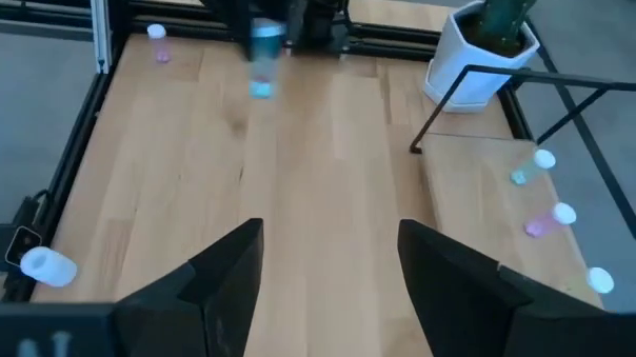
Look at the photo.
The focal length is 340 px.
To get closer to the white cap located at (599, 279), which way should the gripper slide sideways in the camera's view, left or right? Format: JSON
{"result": "right"}

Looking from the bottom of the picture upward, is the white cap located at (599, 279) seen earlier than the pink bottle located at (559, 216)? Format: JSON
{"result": "yes"}

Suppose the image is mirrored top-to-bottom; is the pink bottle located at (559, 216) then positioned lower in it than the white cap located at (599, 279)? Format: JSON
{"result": "yes"}

